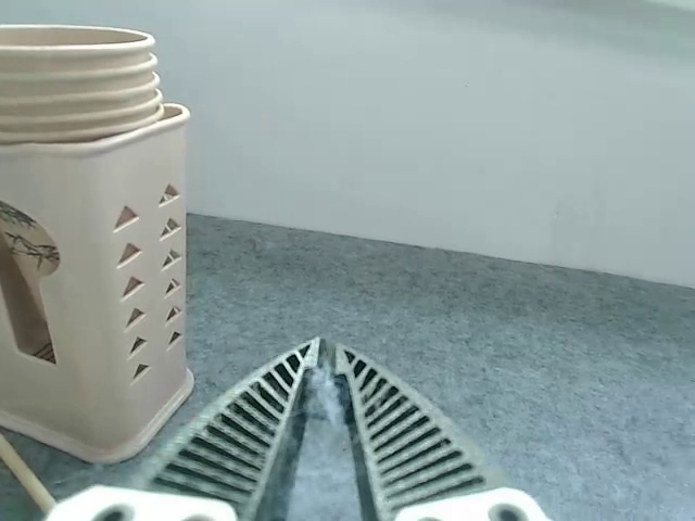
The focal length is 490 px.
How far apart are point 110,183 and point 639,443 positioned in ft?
1.040

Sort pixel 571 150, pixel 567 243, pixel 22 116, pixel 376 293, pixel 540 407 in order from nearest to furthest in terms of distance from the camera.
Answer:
1. pixel 22 116
2. pixel 540 407
3. pixel 376 293
4. pixel 571 150
5. pixel 567 243

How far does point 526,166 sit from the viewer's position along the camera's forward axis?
0.448 m

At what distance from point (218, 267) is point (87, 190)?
0.235 m

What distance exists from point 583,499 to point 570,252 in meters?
0.283

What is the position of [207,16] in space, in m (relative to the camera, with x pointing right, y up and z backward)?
(-0.123, 0.197, -0.396)

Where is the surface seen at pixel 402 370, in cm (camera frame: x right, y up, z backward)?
(2.8, -7.2, -32.3)

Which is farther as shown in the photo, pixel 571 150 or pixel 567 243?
pixel 567 243

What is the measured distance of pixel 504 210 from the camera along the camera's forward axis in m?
0.469

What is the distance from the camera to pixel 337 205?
47.1 cm

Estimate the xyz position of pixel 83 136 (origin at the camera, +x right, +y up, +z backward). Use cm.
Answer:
(-9.2, 4.2, -16.4)

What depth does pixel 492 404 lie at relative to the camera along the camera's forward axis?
30.8 cm

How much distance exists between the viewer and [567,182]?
45.4 cm

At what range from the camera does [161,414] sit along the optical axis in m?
0.258

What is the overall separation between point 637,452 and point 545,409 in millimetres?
55

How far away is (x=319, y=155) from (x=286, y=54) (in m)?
0.088

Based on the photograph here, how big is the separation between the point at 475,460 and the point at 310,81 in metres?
0.386

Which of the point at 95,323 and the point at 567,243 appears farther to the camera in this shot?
the point at 567,243

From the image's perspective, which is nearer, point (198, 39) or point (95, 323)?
point (95, 323)

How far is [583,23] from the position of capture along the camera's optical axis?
0.391 metres

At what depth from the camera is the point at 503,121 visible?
429 mm

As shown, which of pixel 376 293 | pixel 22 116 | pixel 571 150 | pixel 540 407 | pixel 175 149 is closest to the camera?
pixel 22 116

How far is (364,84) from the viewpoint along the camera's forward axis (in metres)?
0.418
